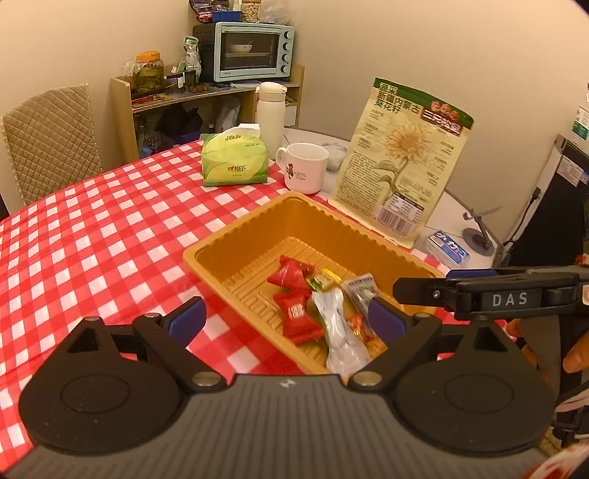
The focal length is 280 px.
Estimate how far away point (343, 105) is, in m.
1.212
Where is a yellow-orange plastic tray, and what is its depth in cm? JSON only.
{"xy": [235, 240], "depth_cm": 36.5}
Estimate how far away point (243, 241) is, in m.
0.375
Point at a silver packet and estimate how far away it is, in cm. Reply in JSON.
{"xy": [340, 331], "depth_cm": 29.9}
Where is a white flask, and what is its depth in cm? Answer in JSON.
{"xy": [270, 122], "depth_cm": 60.4}
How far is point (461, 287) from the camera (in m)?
0.122
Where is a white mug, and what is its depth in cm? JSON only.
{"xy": [303, 168], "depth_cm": 50.8}
